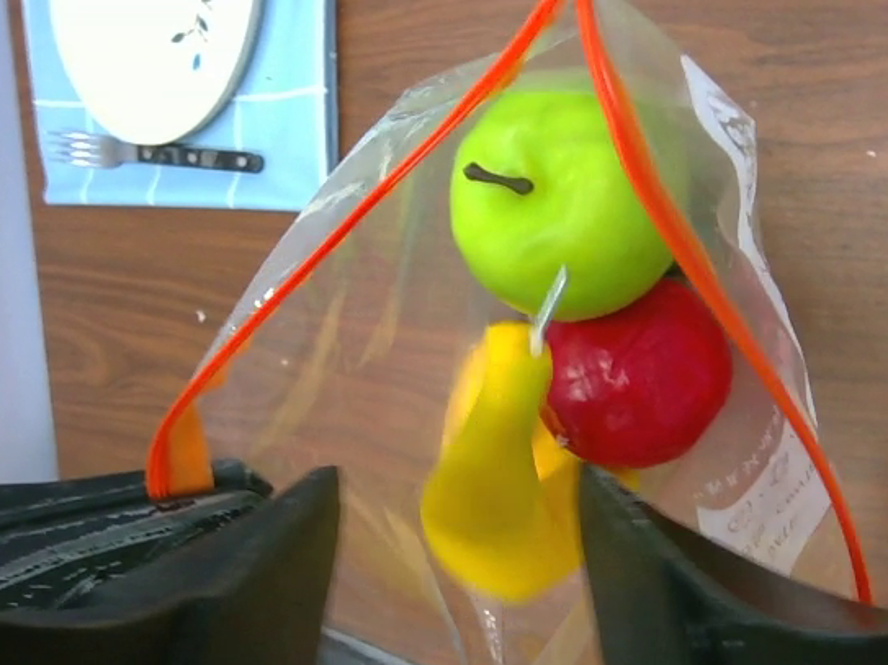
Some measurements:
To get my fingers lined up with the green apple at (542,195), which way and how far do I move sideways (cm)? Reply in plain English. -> To be in line with the green apple at (542,195), the fingertips should slide 2.5 centimeters right.
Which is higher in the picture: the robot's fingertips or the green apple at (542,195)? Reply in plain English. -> The green apple at (542,195) is higher in the picture.
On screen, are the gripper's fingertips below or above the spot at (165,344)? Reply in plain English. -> In the picture, the gripper's fingertips are below the spot at (165,344).
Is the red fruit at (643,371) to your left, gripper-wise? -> No.
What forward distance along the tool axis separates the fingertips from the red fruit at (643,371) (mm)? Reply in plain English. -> The approach-axis offset between the TCP and the red fruit at (643,371) is 64 millimeters.
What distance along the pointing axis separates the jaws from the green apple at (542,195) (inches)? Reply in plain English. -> Measured along the approach axis, the fingertips are short of the green apple at (542,195) by 3.4 inches.
